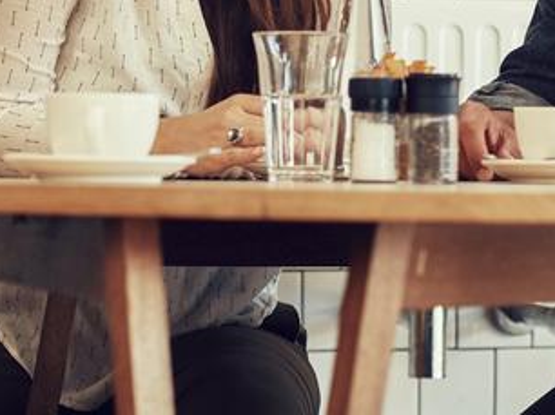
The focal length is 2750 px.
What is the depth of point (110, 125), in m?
2.290
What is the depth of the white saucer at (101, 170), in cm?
221.7
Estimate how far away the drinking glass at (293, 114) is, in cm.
244.7
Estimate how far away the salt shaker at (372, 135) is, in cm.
235.2
